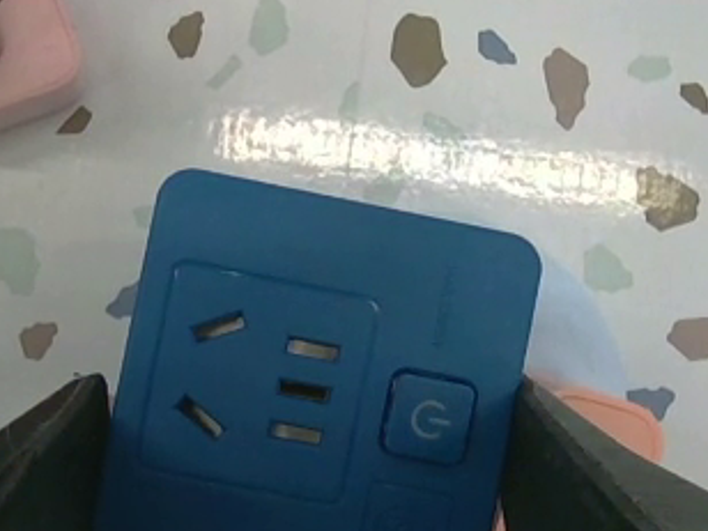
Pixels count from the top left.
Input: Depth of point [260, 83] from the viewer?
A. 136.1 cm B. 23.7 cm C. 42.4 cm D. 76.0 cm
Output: B
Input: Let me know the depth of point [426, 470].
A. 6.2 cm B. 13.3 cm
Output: B
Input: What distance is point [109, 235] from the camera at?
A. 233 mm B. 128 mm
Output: A
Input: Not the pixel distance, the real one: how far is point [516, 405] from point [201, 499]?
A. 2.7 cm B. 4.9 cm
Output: B
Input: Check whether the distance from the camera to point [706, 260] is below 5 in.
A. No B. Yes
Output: A
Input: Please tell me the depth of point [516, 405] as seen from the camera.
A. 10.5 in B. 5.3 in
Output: B
